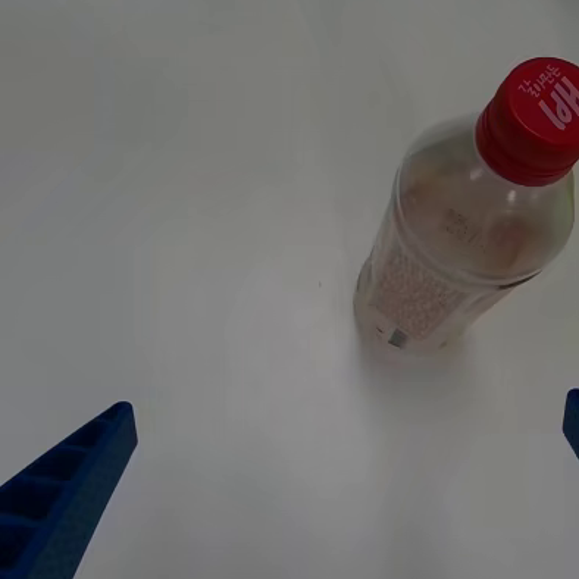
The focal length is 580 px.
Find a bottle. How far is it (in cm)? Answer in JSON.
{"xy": [463, 218], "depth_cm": 18.9}
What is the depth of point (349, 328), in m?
0.334
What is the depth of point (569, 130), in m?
0.152
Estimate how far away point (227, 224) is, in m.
0.345
